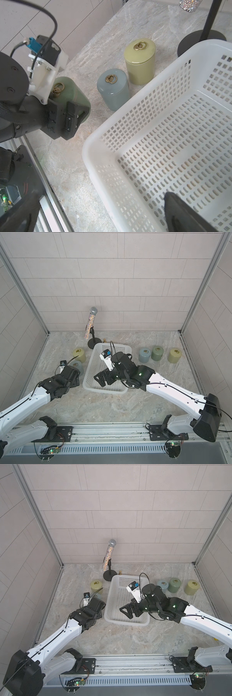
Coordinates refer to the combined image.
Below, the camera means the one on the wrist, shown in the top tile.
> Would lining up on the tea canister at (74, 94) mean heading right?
No
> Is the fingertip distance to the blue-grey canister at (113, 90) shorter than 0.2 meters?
No
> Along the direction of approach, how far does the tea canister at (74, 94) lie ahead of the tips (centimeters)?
18 centimeters
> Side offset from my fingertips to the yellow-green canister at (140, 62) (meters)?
Right by 0.09 meters
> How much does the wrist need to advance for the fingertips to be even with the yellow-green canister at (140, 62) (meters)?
0.29 meters
